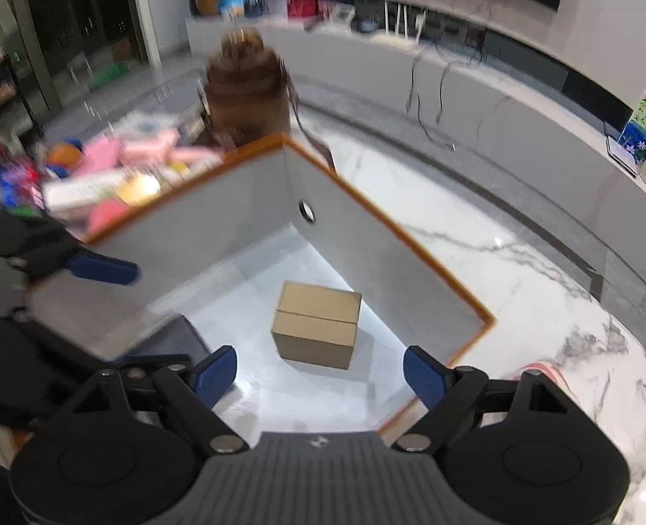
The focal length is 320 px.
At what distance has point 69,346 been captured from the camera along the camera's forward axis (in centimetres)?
10.4

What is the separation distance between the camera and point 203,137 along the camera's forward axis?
1.324ft

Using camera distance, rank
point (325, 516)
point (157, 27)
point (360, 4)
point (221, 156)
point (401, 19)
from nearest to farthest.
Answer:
point (325, 516), point (221, 156), point (401, 19), point (360, 4), point (157, 27)

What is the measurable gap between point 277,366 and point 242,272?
0.342ft

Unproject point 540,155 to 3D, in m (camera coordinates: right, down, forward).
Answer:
(0.802, -0.407, 0.926)

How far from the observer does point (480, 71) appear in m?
0.97

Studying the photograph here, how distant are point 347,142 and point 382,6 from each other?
1.23 metres

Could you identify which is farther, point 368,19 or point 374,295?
point 368,19

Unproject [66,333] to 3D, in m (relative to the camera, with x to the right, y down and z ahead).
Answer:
(-0.238, 0.062, 0.218)

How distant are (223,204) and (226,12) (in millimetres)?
1977

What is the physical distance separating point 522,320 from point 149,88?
216.0 cm

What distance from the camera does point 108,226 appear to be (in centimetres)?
19.6

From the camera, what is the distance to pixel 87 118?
4.746 ft

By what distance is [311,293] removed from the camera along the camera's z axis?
0.761ft

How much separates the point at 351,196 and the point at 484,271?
19.8 centimetres

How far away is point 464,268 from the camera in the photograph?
1.059 feet

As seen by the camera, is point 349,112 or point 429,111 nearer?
point 429,111

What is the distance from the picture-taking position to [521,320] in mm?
286

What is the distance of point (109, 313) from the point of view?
0.811 feet

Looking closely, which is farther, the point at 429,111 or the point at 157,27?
the point at 157,27

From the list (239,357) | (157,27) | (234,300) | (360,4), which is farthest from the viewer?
(157,27)

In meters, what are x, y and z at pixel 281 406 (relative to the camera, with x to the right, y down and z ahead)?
(-0.034, 0.117, 0.239)

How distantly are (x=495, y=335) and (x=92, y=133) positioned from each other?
76.62 inches
